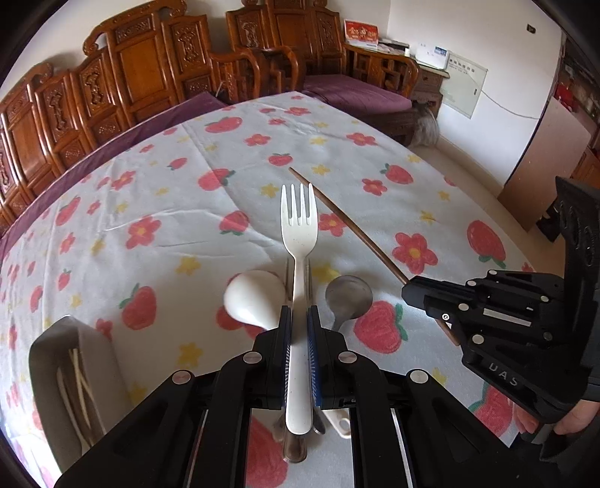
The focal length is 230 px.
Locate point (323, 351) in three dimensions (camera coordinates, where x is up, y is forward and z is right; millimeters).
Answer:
(-38, 86, 9)

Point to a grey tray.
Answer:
[71,379]

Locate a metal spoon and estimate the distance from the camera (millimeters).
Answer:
[349, 294], 204 millimeters

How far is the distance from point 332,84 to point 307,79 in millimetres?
157

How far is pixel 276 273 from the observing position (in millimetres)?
217

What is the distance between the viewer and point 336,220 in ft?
0.84

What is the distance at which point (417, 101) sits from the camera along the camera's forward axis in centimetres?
104.3

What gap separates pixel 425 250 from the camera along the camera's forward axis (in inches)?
9.29

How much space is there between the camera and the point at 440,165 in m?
1.24

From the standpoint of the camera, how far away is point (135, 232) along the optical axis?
243mm

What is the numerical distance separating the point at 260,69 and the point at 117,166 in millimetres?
444

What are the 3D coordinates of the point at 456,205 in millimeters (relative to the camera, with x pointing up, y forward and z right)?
(76, 283, 236)

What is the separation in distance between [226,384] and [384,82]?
4.529ft

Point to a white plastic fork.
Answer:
[299, 225]

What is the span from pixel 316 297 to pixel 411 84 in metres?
1.19

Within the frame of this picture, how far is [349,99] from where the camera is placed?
2.311 feet

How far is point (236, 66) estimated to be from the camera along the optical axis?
0.56 meters

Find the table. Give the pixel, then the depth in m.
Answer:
(150, 232), 0.243 m

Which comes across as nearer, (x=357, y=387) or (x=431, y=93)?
(x=357, y=387)

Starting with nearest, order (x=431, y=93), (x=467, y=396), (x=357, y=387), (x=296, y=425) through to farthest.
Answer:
(x=357, y=387) < (x=296, y=425) < (x=467, y=396) < (x=431, y=93)

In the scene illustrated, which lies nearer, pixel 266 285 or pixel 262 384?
pixel 262 384
